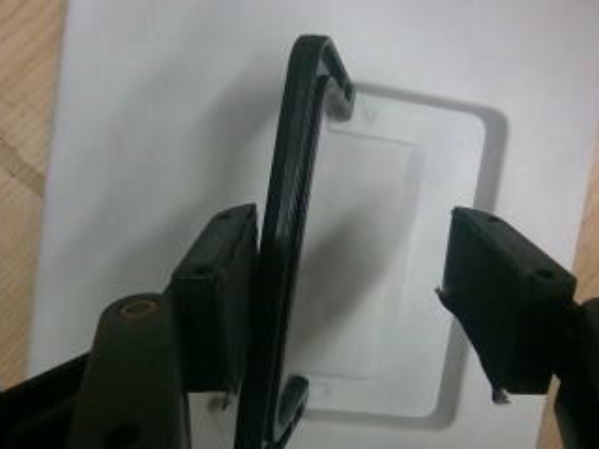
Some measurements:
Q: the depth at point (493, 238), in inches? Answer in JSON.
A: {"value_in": 3.3}
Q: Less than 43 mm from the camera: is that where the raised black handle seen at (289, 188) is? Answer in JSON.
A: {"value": false}
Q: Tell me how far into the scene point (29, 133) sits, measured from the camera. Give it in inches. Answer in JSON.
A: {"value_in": 6.0}
